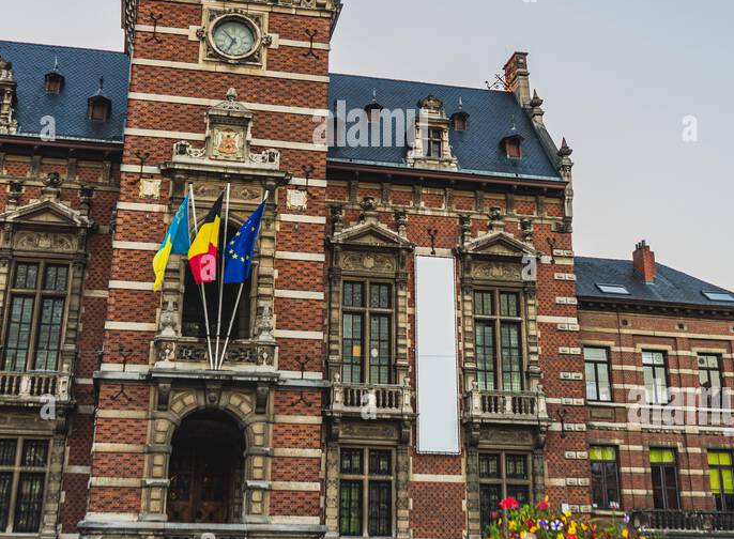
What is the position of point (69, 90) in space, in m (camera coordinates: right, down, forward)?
(-9.32, -5.61, 29.41)

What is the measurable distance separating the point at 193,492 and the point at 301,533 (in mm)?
3515

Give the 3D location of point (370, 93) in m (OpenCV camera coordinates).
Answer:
(0.13, -6.08, 32.48)

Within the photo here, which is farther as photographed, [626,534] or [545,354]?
[545,354]

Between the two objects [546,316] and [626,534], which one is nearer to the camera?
[626,534]

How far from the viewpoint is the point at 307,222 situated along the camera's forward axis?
2583 centimetres

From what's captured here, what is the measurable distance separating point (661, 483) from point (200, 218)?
56.1ft

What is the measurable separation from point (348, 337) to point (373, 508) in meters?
4.67

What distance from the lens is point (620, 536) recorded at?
16.2m

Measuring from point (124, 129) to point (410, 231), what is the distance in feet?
29.0

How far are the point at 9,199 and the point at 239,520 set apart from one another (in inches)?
425

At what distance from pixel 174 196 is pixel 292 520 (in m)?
8.65

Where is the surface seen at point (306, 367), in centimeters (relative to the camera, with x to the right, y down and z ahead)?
(-156, 249, 2488)

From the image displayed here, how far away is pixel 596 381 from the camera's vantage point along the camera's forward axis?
1244 inches

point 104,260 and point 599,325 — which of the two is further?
point 599,325

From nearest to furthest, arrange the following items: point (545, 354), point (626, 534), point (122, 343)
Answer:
point (626, 534)
point (122, 343)
point (545, 354)

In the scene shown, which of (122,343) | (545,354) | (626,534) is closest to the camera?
(626,534)

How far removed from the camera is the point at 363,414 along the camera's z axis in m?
26.4

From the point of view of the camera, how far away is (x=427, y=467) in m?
27.0

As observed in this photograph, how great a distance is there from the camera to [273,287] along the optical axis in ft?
82.0

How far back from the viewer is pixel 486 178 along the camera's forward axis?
29397 millimetres

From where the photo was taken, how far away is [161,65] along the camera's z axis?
84.6ft

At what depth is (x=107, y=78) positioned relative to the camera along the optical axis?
3047cm
